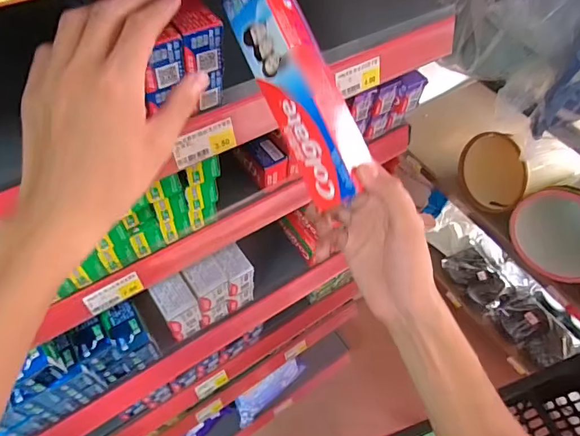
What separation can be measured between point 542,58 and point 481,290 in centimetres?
81.6

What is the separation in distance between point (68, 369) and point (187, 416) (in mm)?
488

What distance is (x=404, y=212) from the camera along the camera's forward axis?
11.82 inches

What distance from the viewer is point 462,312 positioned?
4.973 feet

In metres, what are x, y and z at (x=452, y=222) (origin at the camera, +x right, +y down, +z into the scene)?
(0.603, 0.018, 1.599)

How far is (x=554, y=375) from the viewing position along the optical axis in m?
0.91

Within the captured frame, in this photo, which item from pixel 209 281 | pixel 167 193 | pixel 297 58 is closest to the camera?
pixel 297 58

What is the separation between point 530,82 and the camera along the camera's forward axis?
912 millimetres

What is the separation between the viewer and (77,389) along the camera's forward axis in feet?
1.71

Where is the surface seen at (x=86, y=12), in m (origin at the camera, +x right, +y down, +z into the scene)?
(-0.115, -0.116, 0.244)

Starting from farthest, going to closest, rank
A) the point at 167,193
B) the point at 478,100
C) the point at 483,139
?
the point at 478,100 → the point at 483,139 → the point at 167,193

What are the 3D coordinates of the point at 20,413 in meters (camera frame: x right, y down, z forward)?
(-0.309, 0.223, 0.494)

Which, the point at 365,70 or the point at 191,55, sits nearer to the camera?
the point at 191,55

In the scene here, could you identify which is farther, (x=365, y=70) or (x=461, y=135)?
(x=461, y=135)

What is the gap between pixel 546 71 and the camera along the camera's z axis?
0.88 meters

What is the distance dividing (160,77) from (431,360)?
0.30 meters

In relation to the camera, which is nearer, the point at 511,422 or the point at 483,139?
the point at 511,422

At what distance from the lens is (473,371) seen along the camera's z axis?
33.0cm

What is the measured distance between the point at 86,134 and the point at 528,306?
1520 mm

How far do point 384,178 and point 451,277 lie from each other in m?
1.32

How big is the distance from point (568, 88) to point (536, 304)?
2.707ft

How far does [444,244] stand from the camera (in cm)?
158.8

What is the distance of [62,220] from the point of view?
0.23 m
